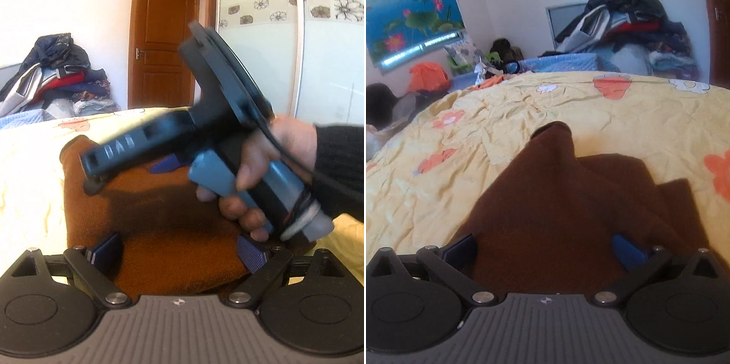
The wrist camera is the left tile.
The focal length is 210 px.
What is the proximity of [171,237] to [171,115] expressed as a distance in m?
0.09

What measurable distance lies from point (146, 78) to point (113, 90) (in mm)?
435

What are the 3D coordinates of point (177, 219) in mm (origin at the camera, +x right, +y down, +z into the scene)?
(-4, 30, 166)

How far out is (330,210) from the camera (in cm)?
13.5

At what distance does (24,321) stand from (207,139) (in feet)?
0.45

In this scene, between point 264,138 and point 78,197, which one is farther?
point 78,197

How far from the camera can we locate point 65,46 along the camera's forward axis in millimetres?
1423

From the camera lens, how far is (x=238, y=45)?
44.46 inches

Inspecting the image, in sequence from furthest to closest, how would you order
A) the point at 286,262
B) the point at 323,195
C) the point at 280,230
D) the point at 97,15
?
the point at 97,15, the point at 280,230, the point at 323,195, the point at 286,262

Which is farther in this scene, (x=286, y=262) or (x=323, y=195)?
(x=323, y=195)

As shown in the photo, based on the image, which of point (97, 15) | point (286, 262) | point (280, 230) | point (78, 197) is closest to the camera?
point (286, 262)

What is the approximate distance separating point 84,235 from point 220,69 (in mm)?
151

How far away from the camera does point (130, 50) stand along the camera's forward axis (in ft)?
6.63

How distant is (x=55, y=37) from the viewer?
4.604 feet

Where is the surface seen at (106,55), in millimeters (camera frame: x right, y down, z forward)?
(-822, -1402, 1918)

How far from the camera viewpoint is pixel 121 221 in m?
0.16

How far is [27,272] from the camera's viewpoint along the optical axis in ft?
0.23

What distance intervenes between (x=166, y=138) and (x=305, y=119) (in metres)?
0.98

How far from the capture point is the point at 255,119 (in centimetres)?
12.0

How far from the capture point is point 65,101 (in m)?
1.57

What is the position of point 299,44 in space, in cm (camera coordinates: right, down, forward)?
(56.5, -66.2, 72.3)

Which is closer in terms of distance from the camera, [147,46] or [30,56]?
[30,56]

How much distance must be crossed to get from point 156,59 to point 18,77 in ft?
5.19
